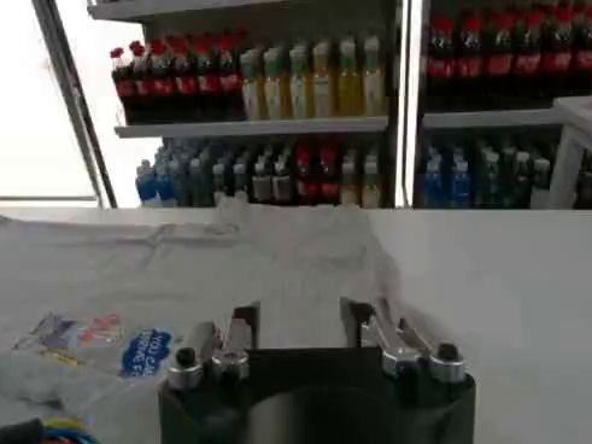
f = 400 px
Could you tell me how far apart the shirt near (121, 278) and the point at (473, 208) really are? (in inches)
It's about 42.4 inches.
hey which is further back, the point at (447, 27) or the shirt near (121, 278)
I'd go with the point at (447, 27).
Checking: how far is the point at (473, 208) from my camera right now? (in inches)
The point at (473, 208) sits about 47.5 inches away.
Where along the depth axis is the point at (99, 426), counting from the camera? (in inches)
That's 9.6 inches.
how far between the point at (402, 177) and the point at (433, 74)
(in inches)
Looks like 11.2 inches.
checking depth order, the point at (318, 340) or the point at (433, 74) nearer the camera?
the point at (318, 340)
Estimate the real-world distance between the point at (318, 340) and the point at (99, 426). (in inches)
That's roughly 6.2 inches.
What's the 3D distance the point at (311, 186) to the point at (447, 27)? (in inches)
I'd say 22.6 inches.
